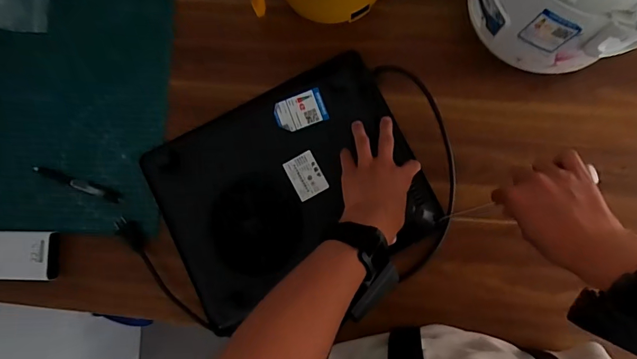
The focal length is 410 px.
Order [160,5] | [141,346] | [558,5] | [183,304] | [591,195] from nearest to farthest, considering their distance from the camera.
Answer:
[591,195] → [558,5] → [183,304] → [160,5] → [141,346]

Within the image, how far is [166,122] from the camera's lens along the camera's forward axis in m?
0.606

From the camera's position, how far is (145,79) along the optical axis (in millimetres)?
611

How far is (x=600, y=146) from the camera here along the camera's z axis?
1.805 feet

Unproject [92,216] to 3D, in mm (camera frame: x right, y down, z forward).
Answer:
(-324, 54, 589)

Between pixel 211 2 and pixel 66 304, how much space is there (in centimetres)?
49.0

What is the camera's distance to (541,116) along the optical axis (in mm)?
561

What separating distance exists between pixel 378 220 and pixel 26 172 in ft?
1.742

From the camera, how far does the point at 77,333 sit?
107.7 cm

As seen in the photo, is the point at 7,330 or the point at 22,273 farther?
the point at 7,330

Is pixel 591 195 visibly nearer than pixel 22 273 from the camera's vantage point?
Yes

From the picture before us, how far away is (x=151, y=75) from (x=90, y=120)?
4.42 inches

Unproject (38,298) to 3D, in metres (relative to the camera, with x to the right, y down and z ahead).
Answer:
(-0.396, 0.169, 0.579)

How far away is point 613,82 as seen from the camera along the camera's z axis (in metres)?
0.572

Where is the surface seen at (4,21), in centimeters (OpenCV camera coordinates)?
(-47.6, -23.9, 62.1)

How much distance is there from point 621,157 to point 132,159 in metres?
0.677

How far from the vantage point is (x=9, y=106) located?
61.6cm

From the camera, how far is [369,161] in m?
0.473

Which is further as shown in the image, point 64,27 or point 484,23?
point 64,27

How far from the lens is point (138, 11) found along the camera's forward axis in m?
0.622

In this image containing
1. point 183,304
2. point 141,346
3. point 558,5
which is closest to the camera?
point 558,5

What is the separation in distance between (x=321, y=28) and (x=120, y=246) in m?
0.423

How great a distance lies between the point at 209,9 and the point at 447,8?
1.142ft
